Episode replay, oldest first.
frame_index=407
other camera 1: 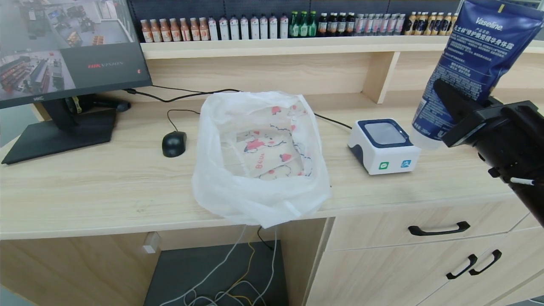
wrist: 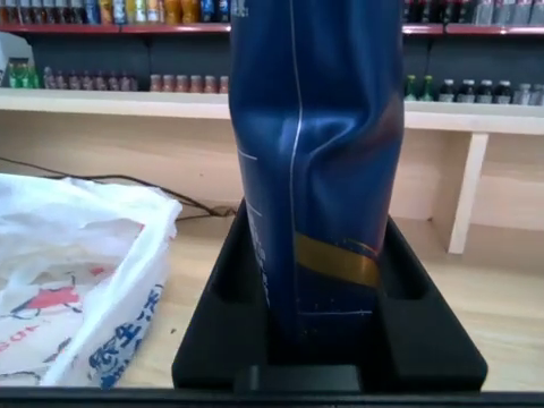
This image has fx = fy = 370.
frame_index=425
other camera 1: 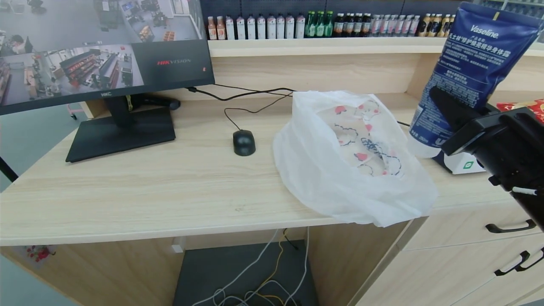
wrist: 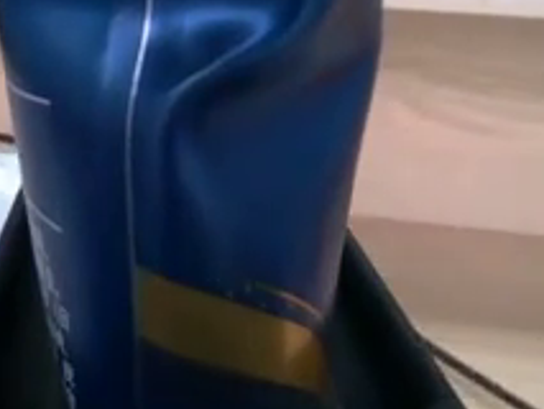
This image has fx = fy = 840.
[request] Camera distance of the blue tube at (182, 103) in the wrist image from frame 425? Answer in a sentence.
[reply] The estimated depth of the blue tube at (182, 103) in the wrist image from frame 425 from the camera is 5.8 centimeters.
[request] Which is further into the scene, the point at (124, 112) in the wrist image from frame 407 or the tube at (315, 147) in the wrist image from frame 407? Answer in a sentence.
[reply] Checking the point at (124, 112) in the wrist image from frame 407 against the tube at (315, 147) in the wrist image from frame 407, the farther from the camera turns out to be the point at (124, 112) in the wrist image from frame 407.
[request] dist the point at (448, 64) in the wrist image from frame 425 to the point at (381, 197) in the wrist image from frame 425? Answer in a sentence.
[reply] The 3D distance between the point at (448, 64) in the wrist image from frame 425 and the point at (381, 197) in the wrist image from frame 425 comes to 9.7 centimeters.
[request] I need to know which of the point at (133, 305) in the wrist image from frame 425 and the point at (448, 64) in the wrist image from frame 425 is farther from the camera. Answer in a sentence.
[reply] Between the point at (133, 305) in the wrist image from frame 425 and the point at (448, 64) in the wrist image from frame 425, the one lying at greater depth is the point at (448, 64) in the wrist image from frame 425.
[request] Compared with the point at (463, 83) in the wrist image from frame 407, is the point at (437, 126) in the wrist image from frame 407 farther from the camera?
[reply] No
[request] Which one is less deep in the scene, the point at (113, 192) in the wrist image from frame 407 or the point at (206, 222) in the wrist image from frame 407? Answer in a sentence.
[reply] Of the point at (113, 192) in the wrist image from frame 407 and the point at (206, 222) in the wrist image from frame 407, the shallower in depth is the point at (113, 192) in the wrist image from frame 407.
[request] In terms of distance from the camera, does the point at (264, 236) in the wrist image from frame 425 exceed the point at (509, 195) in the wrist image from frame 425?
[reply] No
